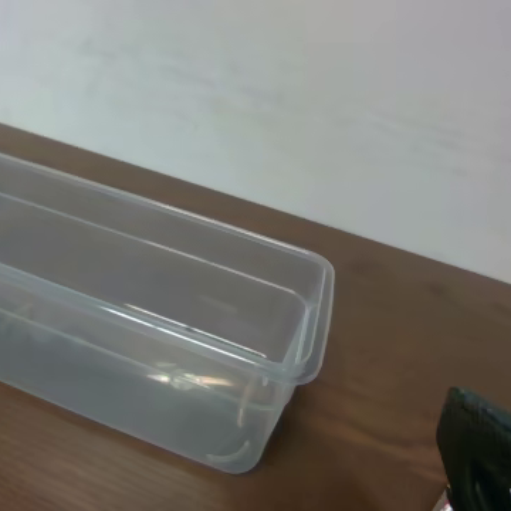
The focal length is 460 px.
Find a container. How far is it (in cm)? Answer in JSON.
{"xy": [146, 345], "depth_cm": 23.9}
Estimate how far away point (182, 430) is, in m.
0.27
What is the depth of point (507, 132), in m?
0.49
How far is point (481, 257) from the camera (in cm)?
56.1
